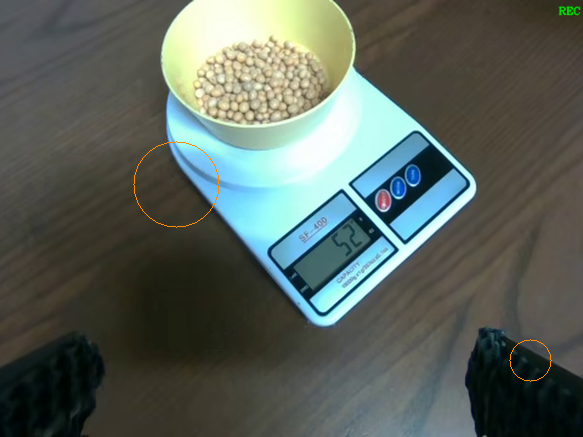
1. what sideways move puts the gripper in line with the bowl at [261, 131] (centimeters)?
1.4 centimeters left
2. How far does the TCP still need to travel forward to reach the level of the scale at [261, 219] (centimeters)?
16.4 centimeters
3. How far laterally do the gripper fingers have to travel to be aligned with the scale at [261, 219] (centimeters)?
1.6 centimeters left
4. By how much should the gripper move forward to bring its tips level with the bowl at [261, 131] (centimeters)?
15.3 centimeters
